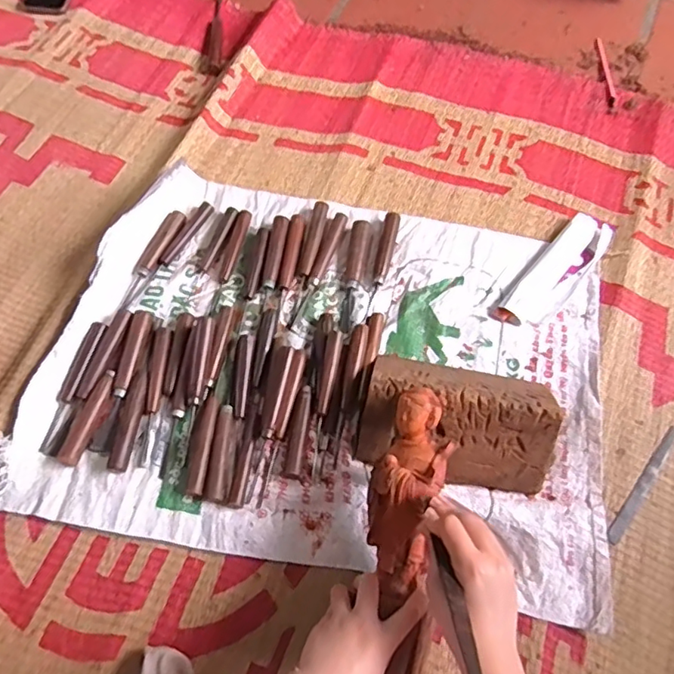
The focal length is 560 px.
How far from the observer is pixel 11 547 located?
1.983 feet

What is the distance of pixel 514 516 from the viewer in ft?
1.98

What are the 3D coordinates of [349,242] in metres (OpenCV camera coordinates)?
(0.017, -0.129, 0.766)

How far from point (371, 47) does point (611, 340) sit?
62.0cm

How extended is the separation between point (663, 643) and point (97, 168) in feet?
3.04

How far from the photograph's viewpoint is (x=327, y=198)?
80.9 centimetres

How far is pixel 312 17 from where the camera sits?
0.98 metres

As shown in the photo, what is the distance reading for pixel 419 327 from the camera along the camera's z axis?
0.71 metres

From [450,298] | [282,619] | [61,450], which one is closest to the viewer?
[282,619]

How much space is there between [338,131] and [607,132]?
1.352ft

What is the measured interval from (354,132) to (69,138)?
17.12 inches

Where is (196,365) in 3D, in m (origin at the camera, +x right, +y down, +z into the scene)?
(-0.168, 0.034, 0.670)

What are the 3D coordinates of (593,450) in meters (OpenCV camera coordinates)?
(0.288, 0.128, 0.632)

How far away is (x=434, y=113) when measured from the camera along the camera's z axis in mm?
887

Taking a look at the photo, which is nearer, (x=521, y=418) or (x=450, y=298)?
(x=521, y=418)

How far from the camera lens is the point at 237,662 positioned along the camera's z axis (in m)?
0.56

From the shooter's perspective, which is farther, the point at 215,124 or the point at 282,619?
the point at 215,124

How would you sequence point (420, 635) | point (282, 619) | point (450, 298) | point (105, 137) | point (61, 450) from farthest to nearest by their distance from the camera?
1. point (105, 137)
2. point (450, 298)
3. point (61, 450)
4. point (282, 619)
5. point (420, 635)

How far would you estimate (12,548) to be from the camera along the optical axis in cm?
60.4

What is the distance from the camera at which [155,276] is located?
0.75 metres

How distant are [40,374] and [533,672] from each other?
621mm

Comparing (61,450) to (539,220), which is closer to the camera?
(61,450)

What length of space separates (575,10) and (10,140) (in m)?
0.97
